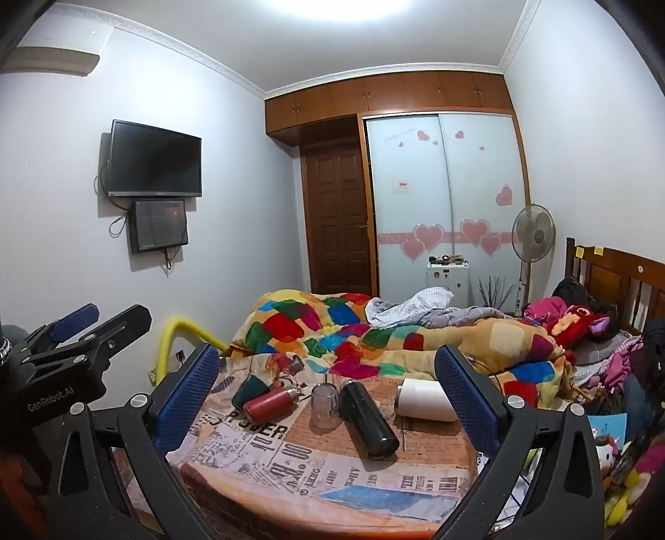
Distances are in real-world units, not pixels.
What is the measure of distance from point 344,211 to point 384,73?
5.525 feet

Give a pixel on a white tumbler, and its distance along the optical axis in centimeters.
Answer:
(424,399), 43.3 centimeters

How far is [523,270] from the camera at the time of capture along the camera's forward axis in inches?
62.63

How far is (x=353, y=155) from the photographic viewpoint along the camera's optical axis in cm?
283.0

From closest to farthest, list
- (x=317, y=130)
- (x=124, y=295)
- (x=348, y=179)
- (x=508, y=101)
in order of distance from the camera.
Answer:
(x=124, y=295), (x=508, y=101), (x=317, y=130), (x=348, y=179)

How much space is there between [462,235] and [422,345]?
156.9 centimetres

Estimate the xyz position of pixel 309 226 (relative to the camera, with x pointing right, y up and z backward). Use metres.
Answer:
(-0.189, 0.607, -3.204)

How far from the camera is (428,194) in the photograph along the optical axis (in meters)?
2.091

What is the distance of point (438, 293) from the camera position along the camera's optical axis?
123.1 centimetres

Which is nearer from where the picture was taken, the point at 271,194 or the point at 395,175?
the point at 395,175

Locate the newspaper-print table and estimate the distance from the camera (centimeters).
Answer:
(316, 469), 36.9 centimeters

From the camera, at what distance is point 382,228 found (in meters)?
2.307

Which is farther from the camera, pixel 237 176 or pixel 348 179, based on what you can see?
pixel 348 179

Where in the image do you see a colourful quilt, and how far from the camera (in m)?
[374,336], 1.026 m

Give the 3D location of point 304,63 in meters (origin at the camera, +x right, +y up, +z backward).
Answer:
(-0.185, 1.957, -1.777)

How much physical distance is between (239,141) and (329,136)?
1163 mm

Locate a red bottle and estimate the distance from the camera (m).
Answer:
(269, 403), 0.514 m

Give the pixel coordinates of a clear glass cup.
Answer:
(325,405)

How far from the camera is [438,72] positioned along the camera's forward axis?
1.712 metres

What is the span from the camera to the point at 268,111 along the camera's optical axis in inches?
94.09

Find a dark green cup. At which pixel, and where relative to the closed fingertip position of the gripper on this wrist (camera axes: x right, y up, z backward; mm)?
(251,390), offset (-174, -237, -419)

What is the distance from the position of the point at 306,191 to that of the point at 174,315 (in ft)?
7.430

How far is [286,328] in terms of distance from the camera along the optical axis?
103.6 centimetres
